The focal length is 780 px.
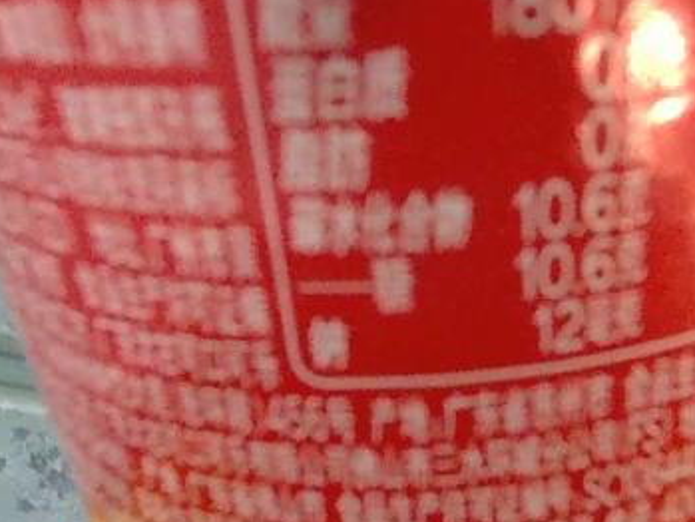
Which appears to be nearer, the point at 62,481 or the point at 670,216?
the point at 670,216

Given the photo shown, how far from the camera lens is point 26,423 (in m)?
0.568

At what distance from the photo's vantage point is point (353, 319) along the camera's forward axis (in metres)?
0.042

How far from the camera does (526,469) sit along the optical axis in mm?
44

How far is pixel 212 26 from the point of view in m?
0.038

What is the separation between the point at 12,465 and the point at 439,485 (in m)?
0.559

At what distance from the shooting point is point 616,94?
38mm

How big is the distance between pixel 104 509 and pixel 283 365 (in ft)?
0.071

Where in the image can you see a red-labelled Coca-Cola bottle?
(500, 265)

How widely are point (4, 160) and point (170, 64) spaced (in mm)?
14

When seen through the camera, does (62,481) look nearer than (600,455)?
No

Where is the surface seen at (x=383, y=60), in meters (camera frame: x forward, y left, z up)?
(0.037, -0.002, 0.010)

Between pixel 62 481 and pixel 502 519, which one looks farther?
pixel 62 481

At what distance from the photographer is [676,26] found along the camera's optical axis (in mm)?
37

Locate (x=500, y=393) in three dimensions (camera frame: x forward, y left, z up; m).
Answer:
(0.043, -0.009, -0.007)

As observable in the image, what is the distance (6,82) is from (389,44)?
0.85 inches

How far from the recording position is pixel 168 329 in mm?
46

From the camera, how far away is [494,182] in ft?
0.127
